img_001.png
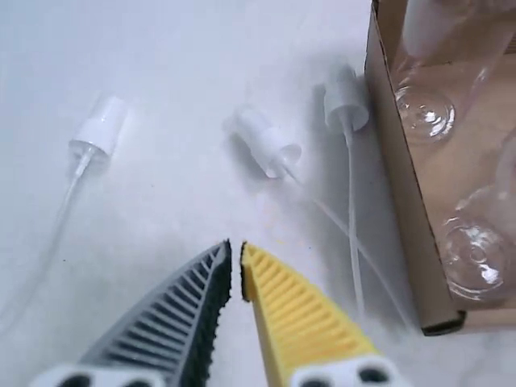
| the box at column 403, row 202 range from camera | 161 mm |
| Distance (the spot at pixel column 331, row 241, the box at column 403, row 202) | 40 mm |
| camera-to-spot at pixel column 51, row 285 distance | 196 mm |
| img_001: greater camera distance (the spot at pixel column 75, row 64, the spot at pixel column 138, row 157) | the spot at pixel column 75, row 64 |
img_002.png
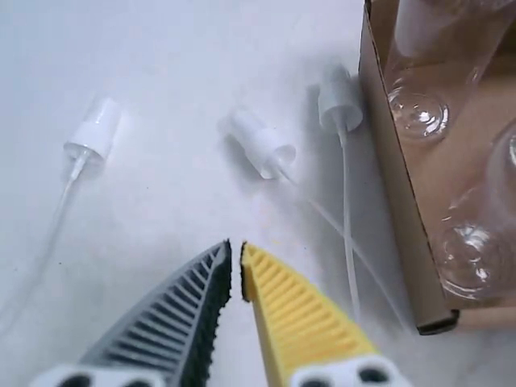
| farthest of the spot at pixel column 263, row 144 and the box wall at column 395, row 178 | the spot at pixel column 263, row 144 |
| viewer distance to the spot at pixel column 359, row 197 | 190 mm |
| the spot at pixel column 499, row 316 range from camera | 109 mm |
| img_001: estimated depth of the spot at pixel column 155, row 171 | 219 mm |
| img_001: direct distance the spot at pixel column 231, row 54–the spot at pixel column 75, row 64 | 120 mm |
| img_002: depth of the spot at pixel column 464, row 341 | 154 mm |
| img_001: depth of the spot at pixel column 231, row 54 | 251 mm |
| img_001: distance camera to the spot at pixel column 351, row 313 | 166 mm |
